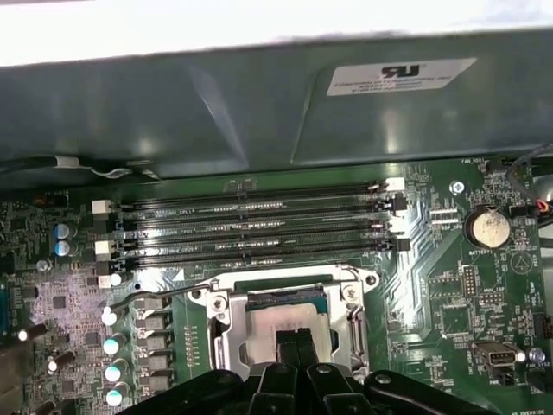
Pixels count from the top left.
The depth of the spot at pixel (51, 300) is 7.3 inches.
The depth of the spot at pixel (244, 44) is 2.5 inches.
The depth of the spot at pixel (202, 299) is 7.2 inches.
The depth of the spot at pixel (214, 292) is 7.1 inches.
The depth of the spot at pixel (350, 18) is 2.4 inches.
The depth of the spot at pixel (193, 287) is 7.1 inches.
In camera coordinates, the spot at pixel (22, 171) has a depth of 5.7 inches.
